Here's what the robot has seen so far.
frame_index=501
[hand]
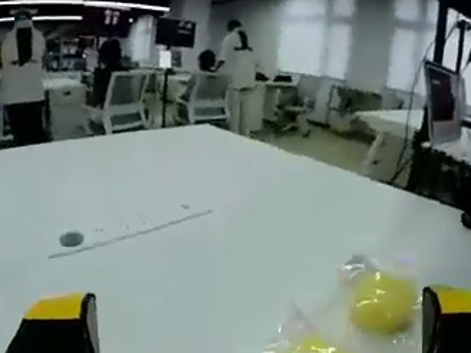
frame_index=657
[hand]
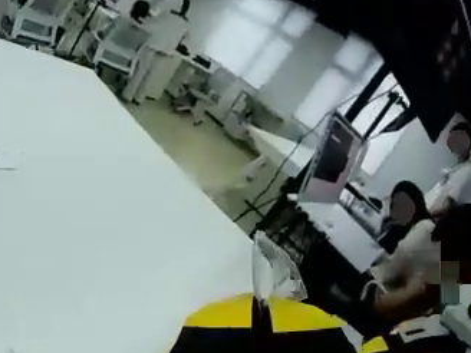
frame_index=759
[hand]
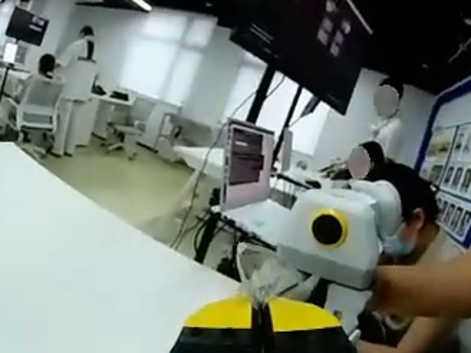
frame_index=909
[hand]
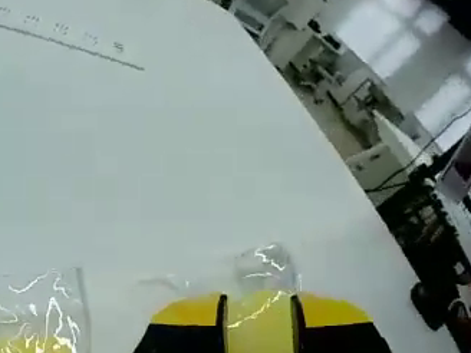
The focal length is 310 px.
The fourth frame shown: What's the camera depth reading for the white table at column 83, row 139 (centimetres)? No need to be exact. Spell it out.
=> twenty-three centimetres
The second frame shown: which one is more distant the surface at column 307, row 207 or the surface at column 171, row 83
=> the surface at column 171, row 83
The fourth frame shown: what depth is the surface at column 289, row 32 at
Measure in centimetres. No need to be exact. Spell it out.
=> three hundred thirty-three centimetres
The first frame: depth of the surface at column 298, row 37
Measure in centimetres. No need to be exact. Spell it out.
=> five hundred six centimetres
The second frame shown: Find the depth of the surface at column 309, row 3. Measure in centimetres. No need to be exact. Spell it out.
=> four hundred fifty-one centimetres
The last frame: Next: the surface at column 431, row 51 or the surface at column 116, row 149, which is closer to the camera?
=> the surface at column 116, row 149
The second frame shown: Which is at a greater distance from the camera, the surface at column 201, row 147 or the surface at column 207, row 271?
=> the surface at column 201, row 147
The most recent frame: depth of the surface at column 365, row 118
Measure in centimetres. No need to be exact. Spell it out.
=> four hundred twenty-nine centimetres
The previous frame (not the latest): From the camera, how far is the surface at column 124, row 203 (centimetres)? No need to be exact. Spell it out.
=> two hundred seventy-nine centimetres
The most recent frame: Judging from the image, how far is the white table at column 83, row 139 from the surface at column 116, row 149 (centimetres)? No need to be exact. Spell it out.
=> three centimetres
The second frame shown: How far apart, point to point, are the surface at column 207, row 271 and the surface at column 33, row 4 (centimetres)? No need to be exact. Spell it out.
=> two hundred forty-one centimetres
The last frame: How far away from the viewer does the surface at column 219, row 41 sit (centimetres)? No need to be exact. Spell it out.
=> sixty-four centimetres
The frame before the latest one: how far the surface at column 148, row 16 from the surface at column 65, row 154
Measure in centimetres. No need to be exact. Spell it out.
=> three hundred seventeen centimetres
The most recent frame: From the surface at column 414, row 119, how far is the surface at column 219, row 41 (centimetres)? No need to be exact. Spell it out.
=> four hundred thirteen centimetres
